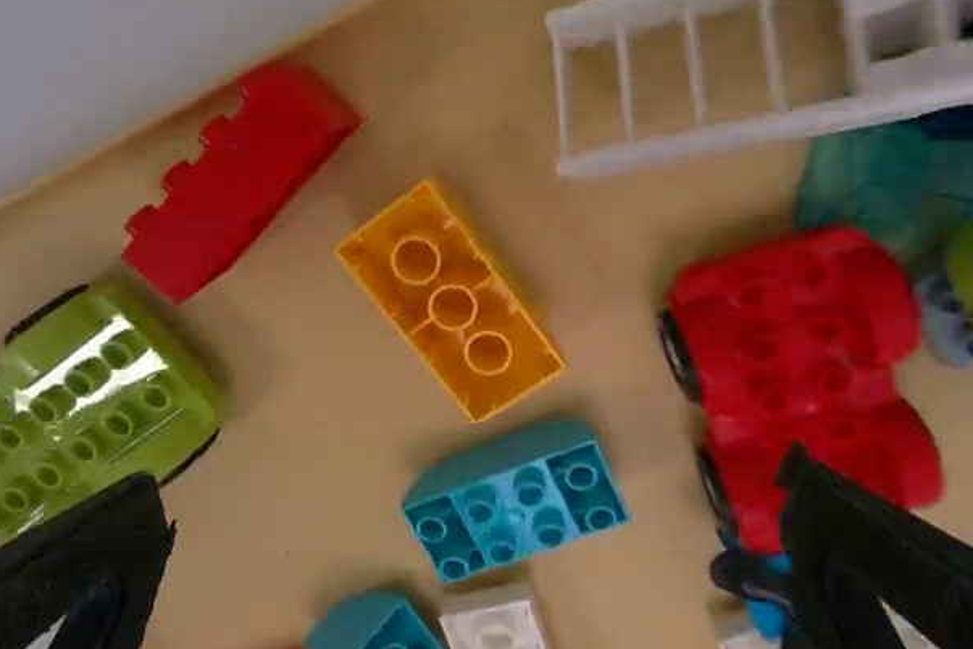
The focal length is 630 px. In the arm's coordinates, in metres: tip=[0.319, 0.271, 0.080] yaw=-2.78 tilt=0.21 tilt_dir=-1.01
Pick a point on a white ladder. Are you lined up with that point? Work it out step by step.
White ladder: pixel (909, 92)
Going straight down, the gripper lands at: (485, 324)
Offset right in the image ≈ 0.086 m
Offset up in the image ≈ 0.061 m
Image right, in the arm's axes = (cos(yaw), sin(yaw)) = (cos(-2.78), sin(-2.78)) = (-0.935, -0.354)
Image up, in the arm's axes = (-sin(yaw), cos(yaw)) = (0.354, -0.935)
Move = offset right · image right + offset up · image up = 0.086 · (-0.935, -0.354) + 0.061 · (0.354, -0.935) = (-0.059, -0.087) m
Goal = tip + move = (0.319, 0.271) + (-0.059, -0.087) = (0.260, 0.184) m
Distance to move = √((-0.059)² + (-0.087)²) = 0.105 m
Lined up (within 0.02 m)? 0.105 ≥ 0.02, so no
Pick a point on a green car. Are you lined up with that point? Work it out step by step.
Green car: pixel (76, 412)
Going straight down, the gripper lands at: (485, 324)
Offset right in the image ≈ -0.122 m
Offset up in the image ≈ -0.029 m
Image right, in the arm's axes = (cos(yaw), sin(yaw)) = (cos(-2.78), sin(-2.78)) = (-0.935, -0.354)
Image up, in the arm's axes = (-sin(yaw), cos(yaw)) = (0.354, -0.935)
Move = offset right · image right + offset up · image up = -0.122 · (-0.935, -0.354) + (-0.029) · (0.354, -0.935) = (0.104, 0.070) m
Goal = tip + move = (0.319, 0.271) + (0.104, 0.070) = (0.423, 0.341) m
Distance to move = √(0.104² + 0.070²) = 0.125 m
Lined up (within 0.02 m)? 0.125 ≥ 0.02, so no
